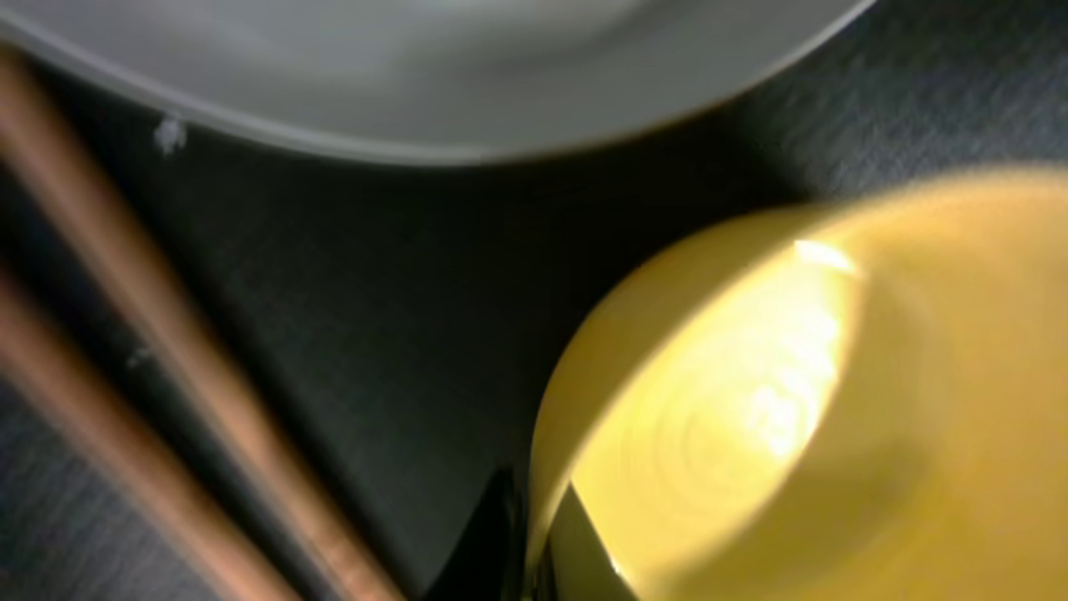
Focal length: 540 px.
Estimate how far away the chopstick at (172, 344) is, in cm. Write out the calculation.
Actual size ≈ 1.0 cm
Edges: (156, 357), (203, 322)
Apparent size = √((203 - 156)² + (357 - 322)²) = 59 px
Depth = focal length · actual size / apparent size = 540 · 1.0 / 59 = 9.2 cm
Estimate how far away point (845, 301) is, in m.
0.114
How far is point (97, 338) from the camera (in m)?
0.094
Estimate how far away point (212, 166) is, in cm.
9.0
